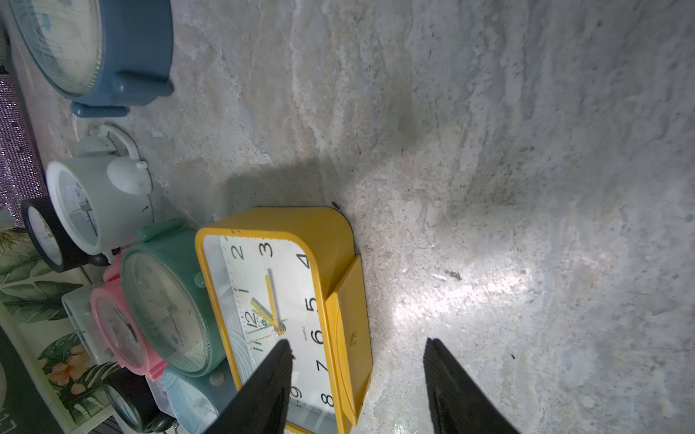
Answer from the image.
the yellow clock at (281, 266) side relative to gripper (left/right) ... left
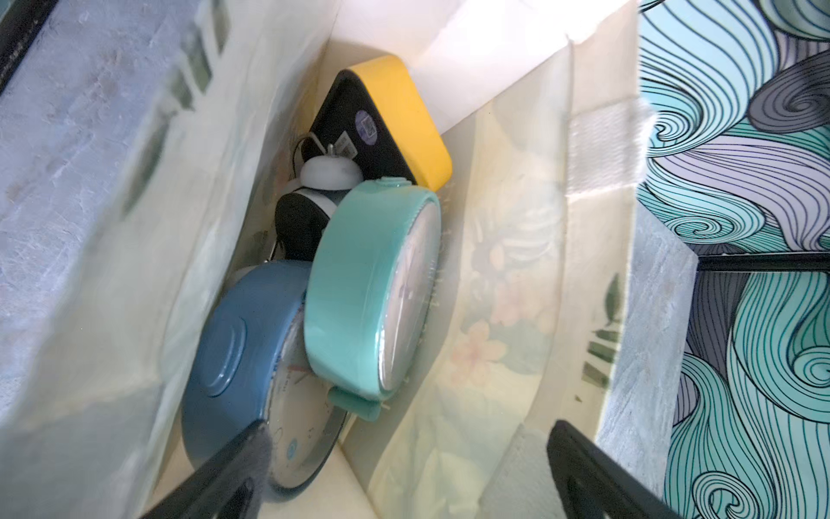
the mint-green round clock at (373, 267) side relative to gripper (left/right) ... left
